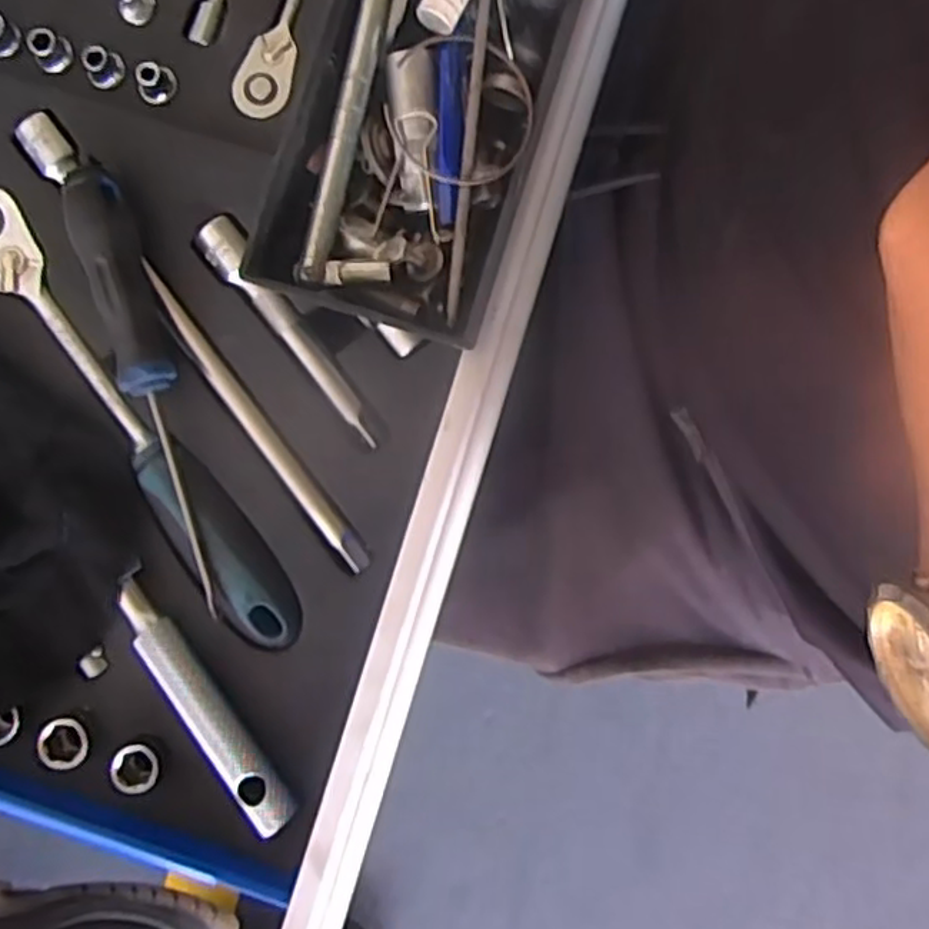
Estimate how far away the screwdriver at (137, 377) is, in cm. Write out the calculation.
Opposite edges: (74, 162), (220, 611)
Real size across the line of sight ≈ 19.6 cm
Size in pixels = √((220 − 74)² + (611 − 162)²) = 472 px
Focal length ≈ 840 px
Distance from the camera = focal length × real size ÷ size in pixels = 840 × 19.6 ÷ 472 = 34.9 cm
